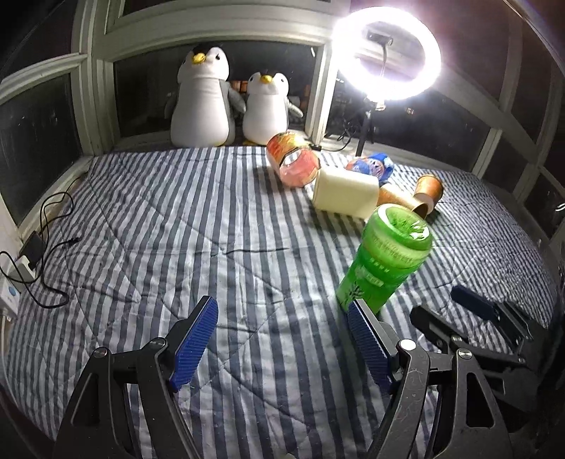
Give me the depth of the spot at pixel <283, 137>. Give it in millimetres. Number only.
Answer:
385
Which is the closer of the two, the spot at pixel <187, 153> or the spot at pixel <131, 202>?
Answer:
spot at pixel <131, 202>
Say the depth of the spot at pixel <467, 195>. Give it in millimetres. Number only.
Answer:
526
Please identify which of the spot at pixel <370, 333> and the spot at pixel <315, 123> is nearest the camera.
Answer:
spot at pixel <370, 333>
Camera distance of the spot at pixel <349, 340> in millimetres? Number only.
Answer:
209
